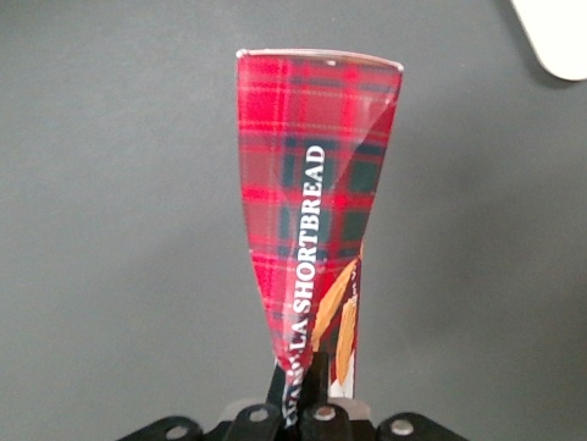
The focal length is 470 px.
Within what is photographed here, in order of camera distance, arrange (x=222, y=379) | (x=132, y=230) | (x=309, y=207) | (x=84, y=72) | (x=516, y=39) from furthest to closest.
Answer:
(x=222, y=379)
(x=132, y=230)
(x=84, y=72)
(x=516, y=39)
(x=309, y=207)

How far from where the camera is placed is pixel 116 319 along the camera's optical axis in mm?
469

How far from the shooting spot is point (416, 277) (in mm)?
439

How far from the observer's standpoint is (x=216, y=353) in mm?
471

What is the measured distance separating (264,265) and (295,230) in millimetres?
13

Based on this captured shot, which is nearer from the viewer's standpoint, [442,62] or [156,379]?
[442,62]

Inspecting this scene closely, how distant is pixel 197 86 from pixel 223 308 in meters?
0.205

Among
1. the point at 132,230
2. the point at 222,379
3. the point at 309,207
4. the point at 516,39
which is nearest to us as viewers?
the point at 309,207

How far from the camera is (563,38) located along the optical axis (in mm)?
377

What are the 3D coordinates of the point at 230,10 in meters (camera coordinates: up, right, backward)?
(0.173, -0.052, -0.396)

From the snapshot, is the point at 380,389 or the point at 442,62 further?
the point at 380,389

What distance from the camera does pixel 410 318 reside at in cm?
44.9

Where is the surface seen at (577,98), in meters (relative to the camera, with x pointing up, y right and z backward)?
(0.106, 0.247, -0.391)

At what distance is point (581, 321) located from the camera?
438 mm

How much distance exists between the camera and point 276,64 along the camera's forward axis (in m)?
0.114

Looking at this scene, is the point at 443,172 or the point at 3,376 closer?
the point at 443,172

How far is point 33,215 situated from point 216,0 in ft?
0.828

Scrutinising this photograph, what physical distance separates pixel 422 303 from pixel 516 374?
0.125 m

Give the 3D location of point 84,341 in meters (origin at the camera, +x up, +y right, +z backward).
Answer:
(-0.117, -0.202, -0.477)

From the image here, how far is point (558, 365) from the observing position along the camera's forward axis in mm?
451

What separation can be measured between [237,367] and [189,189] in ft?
0.592

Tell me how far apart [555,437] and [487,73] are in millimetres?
378

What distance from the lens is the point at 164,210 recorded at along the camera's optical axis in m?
0.440
